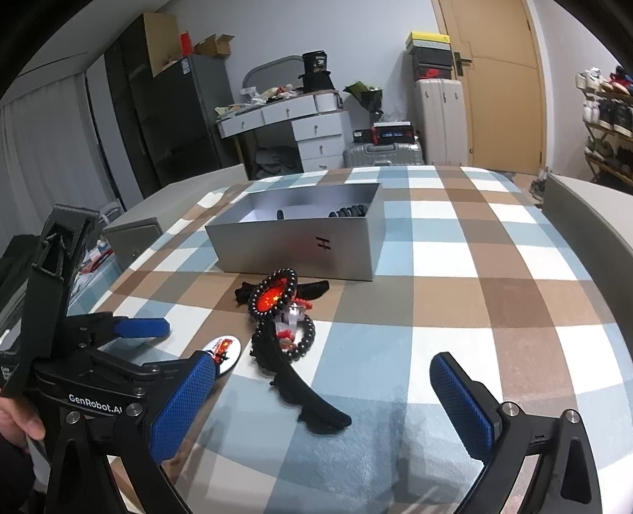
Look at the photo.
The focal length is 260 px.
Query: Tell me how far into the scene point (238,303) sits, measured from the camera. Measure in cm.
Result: 24.7 centimetres
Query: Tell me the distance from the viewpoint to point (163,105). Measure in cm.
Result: 172.2 centimetres
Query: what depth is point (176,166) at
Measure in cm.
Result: 208.3 centimetres
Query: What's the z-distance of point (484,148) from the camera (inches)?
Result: 67.2 inches
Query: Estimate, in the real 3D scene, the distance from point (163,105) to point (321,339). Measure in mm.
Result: 2525 millimetres
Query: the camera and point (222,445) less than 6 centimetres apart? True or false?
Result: false
